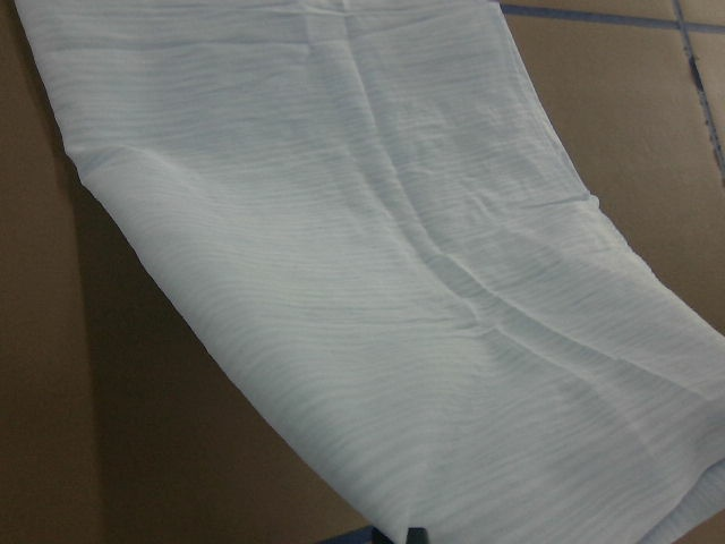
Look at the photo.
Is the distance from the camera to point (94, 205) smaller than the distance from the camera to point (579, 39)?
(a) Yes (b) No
a
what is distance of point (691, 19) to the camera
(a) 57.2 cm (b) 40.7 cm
a
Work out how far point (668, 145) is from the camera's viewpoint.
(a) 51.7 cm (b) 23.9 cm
a
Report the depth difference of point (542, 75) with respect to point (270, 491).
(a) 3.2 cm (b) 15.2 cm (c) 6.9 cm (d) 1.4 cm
b
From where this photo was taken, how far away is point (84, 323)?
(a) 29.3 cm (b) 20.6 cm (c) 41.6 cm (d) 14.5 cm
a
